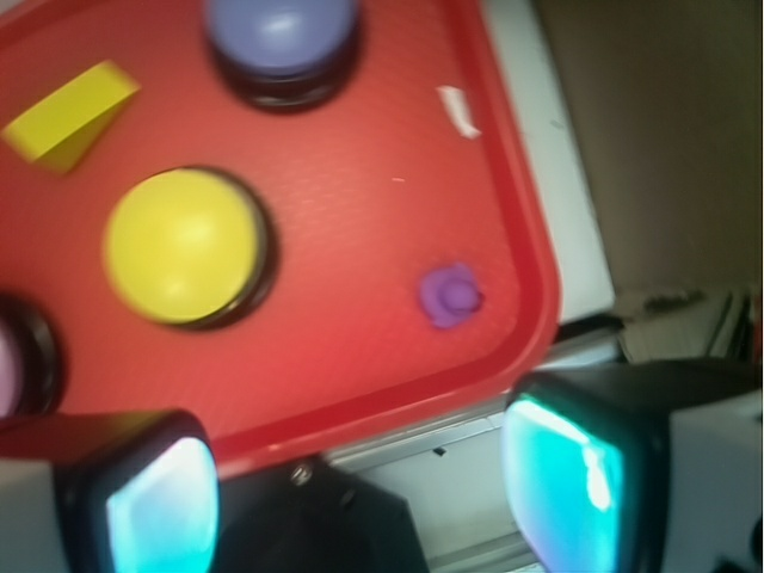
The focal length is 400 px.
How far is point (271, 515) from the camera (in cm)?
19.9
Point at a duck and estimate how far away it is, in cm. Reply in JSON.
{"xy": [451, 296], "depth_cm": 20.4}
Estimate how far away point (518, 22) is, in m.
0.234
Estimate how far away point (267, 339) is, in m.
0.223
